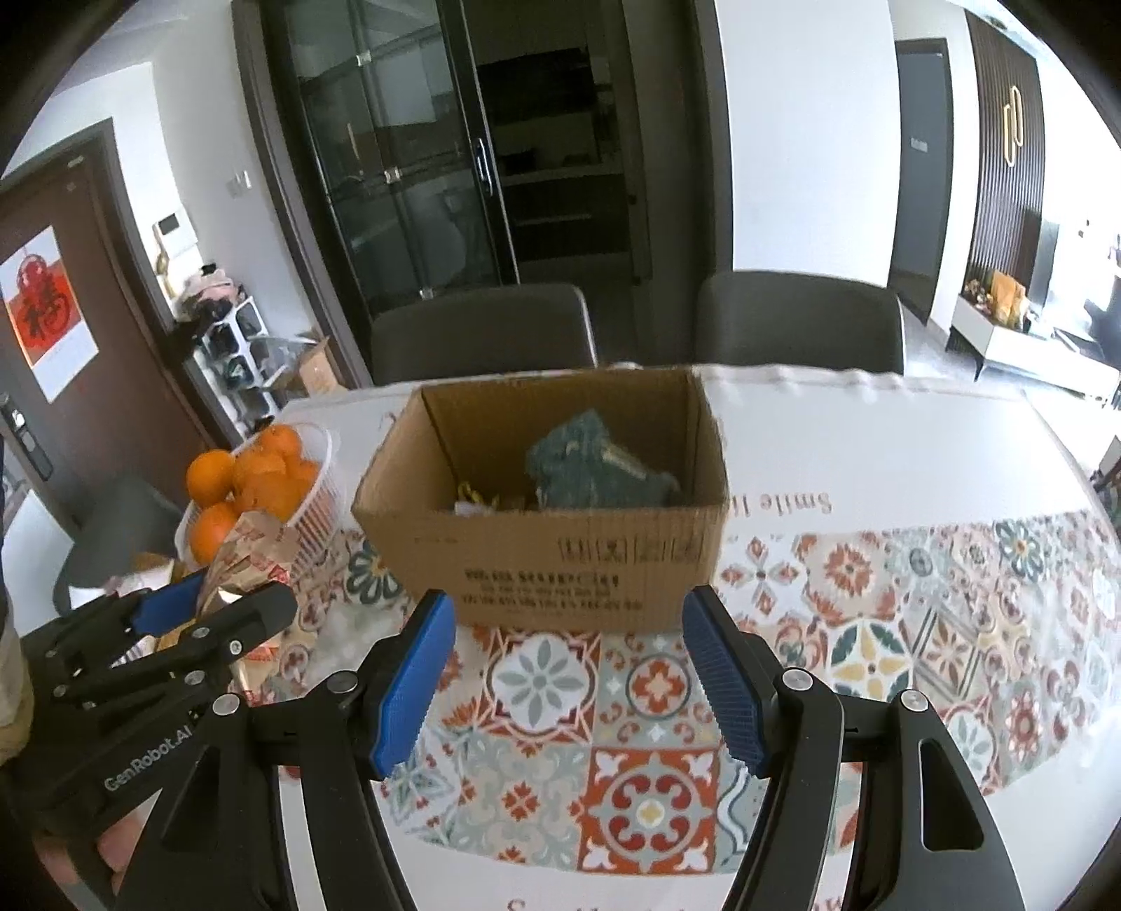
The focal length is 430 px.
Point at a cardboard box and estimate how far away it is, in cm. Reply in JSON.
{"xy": [589, 567], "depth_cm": 25.9}
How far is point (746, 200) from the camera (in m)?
1.006
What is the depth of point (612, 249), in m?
2.842
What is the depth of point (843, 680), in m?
0.265
